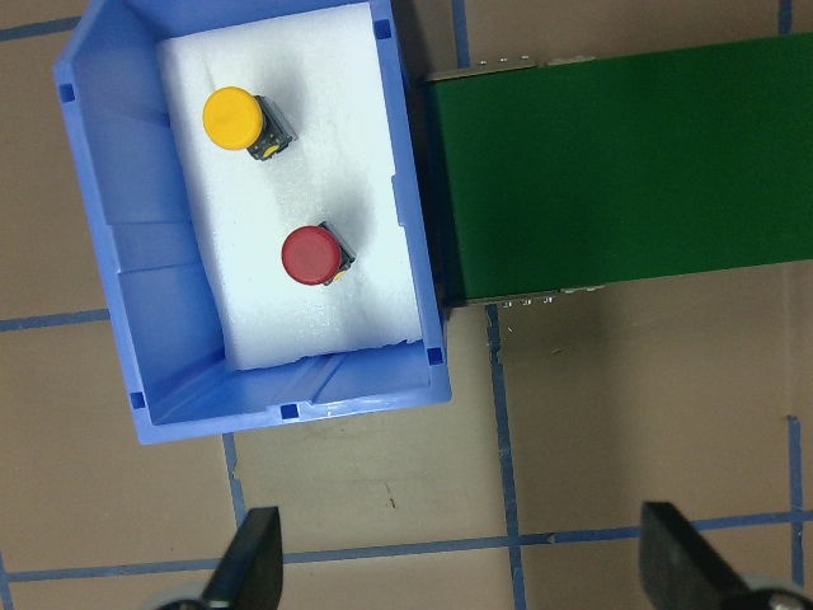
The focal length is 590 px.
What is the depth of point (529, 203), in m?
0.41
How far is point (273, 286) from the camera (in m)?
0.45
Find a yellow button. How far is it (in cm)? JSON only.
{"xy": [233, 115], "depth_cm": 36.9}
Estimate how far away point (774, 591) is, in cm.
10.4
